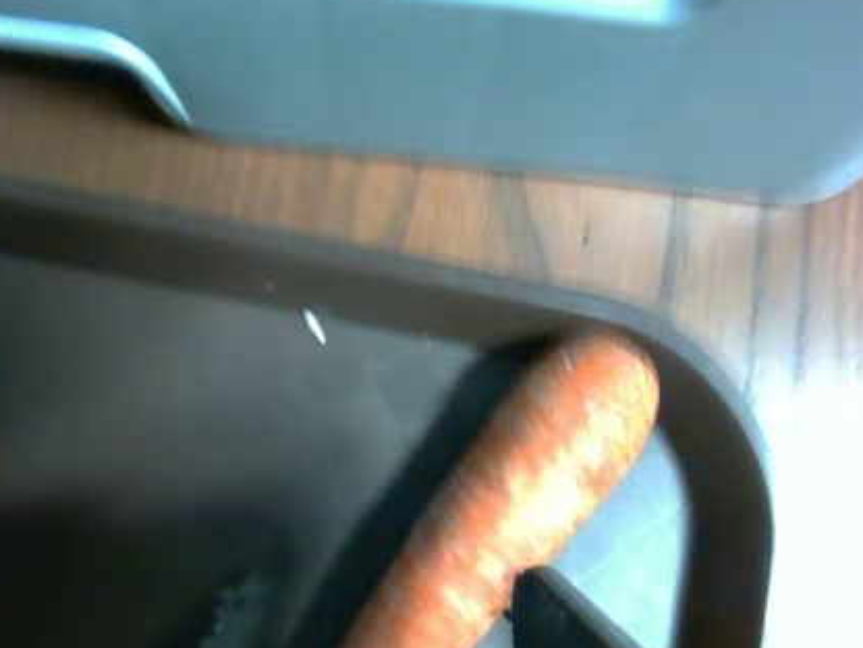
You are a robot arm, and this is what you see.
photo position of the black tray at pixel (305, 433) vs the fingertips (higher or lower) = higher
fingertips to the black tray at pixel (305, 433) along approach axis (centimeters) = 5.8
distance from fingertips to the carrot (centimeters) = 4.7
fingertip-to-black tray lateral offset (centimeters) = left 1.6
